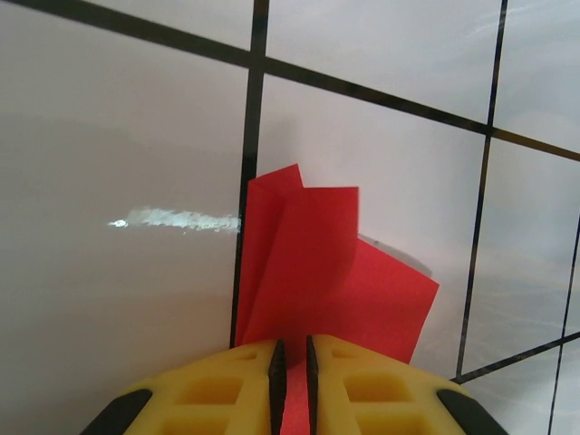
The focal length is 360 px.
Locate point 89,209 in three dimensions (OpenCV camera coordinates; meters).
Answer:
(-0.038, -0.002, 0.067)

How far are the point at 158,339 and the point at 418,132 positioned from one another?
0.10 m

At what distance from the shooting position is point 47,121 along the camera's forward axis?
2.46 inches

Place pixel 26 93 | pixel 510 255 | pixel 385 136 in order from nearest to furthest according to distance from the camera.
pixel 26 93 → pixel 385 136 → pixel 510 255

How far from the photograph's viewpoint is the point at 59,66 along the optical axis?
62 mm

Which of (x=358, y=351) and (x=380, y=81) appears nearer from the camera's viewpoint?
(x=358, y=351)

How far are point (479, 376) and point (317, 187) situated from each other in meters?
0.12

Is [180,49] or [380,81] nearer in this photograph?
[180,49]

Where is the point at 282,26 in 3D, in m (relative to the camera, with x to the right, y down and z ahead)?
(-0.001, -0.046, 0.085)

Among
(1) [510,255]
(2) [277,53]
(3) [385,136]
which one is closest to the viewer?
(2) [277,53]

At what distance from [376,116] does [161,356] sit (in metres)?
0.08

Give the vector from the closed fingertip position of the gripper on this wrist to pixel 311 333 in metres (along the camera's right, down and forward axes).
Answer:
(0.005, -0.003, 0.005)

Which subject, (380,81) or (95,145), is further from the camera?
(380,81)

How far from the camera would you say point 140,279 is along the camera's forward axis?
0.07 metres

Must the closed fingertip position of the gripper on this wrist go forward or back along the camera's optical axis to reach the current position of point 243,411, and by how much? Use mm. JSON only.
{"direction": "back", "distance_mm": 36}

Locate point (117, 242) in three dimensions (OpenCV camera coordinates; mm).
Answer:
(-34, 5, 71)

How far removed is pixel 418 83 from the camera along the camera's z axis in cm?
11.2

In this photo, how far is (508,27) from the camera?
0.14 m

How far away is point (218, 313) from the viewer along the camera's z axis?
8.4 cm

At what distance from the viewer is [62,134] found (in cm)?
6.4

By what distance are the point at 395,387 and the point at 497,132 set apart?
11.5 centimetres

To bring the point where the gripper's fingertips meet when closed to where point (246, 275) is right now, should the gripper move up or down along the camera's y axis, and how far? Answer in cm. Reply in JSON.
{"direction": "up", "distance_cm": 2.1}

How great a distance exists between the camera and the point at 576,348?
0.21 metres

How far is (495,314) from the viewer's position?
0.15m

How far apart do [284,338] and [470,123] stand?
10.1 centimetres

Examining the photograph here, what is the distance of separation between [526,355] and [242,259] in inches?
6.59

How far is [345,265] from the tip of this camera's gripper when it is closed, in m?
0.03
